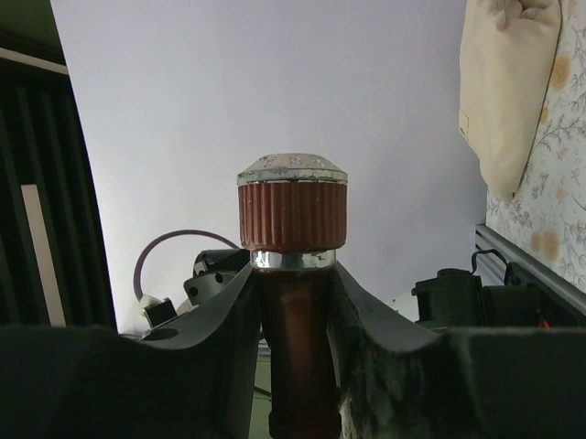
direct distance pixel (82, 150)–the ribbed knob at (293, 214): 240 cm
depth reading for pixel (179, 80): 80 cm
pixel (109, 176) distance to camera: 89 cm
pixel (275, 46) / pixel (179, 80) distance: 23 cm
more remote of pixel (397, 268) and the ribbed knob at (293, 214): pixel (397, 268)
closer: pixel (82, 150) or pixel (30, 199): pixel (30, 199)
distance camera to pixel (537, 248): 47 cm
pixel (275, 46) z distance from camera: 74 cm
